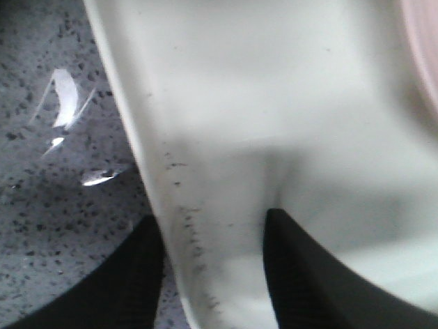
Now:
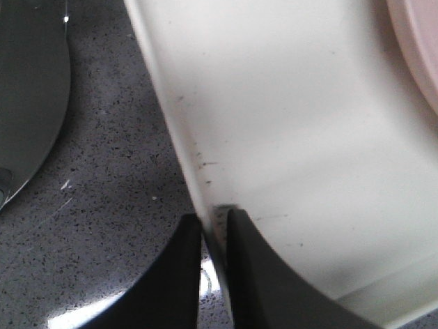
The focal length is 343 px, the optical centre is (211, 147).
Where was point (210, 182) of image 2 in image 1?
moved
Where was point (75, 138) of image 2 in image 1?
[11, 60]
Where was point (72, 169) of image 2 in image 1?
[11, 136]
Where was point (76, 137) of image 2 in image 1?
[14, 59]
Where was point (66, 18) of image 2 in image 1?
out of view
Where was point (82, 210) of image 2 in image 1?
[40, 224]
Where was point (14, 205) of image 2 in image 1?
out of view
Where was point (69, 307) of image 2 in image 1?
out of view
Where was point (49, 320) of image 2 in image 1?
out of view
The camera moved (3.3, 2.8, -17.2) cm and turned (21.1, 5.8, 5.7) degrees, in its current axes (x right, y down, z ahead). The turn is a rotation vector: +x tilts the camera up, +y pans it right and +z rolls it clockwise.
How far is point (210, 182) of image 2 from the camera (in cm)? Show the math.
In image 1: it moved, so can't triangulate
Estimated depth ~ 12.7 cm
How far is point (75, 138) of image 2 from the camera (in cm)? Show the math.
In image 1: (11, 60)
Lens distortion: small
With the camera's turn undone = (11, 60) rotated by (-21.1, -5.8, -5.7) degrees = (-37, 210)
Shift in x = -37 - 75 = -112 px
Pixels from centre = -37 - 211 = -248 px
Depth = (focal length * move right - pixels from centre * move ahead) / shift = (343 * 3.3 - (-248) * (-17.2)) / (-112) = (1131.9 - 4265.6) / (-112) = -3133.7 / (-112) = 28.0 cm
